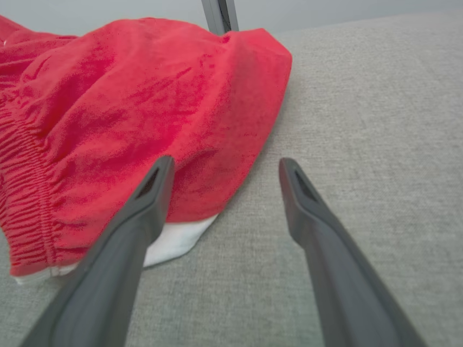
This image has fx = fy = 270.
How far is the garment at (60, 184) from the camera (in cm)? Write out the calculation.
Actual size: about 14.1 cm
Opposite edges: (45, 278), (87, 33)
Size in the image = sqrt((87 - 45)^2 + (278 - 33)^2) = 249 px
Distance from the camera = focal length * actual size / size in the image = 270 * 14.1 / 249 = 15.3 cm
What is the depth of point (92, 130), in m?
0.14
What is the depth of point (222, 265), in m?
0.13
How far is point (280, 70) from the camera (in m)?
0.19
